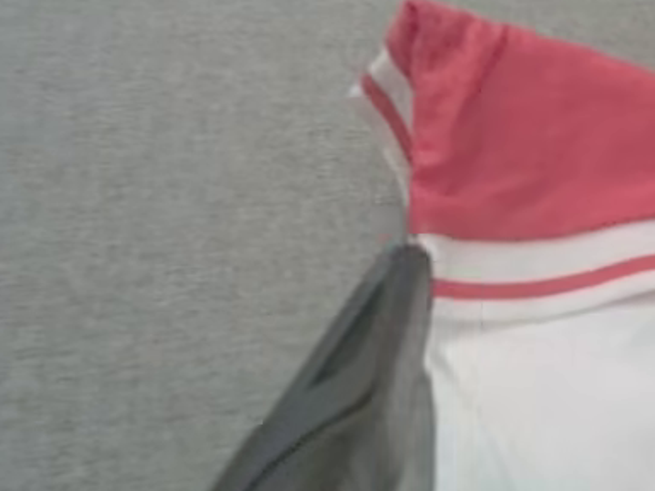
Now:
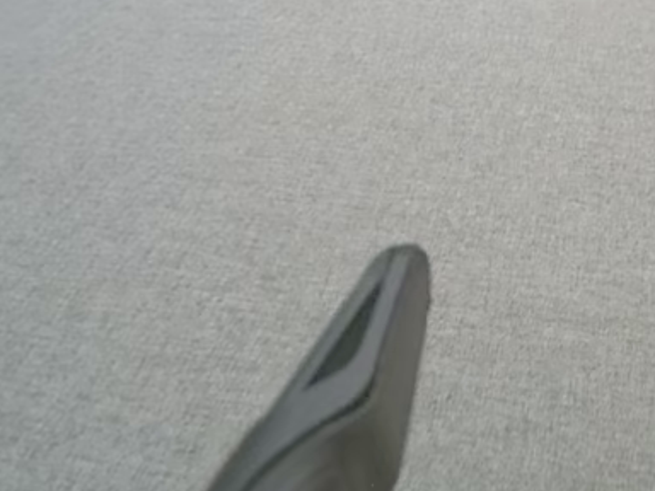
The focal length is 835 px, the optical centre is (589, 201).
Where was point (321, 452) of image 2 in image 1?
on the gripper
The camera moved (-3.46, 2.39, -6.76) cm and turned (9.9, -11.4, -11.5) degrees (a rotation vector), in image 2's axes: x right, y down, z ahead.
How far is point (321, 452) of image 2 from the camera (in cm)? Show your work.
Same point in image 1: it moves with the camera, so can't triangulate
Estimated depth ≈ 7.5 cm
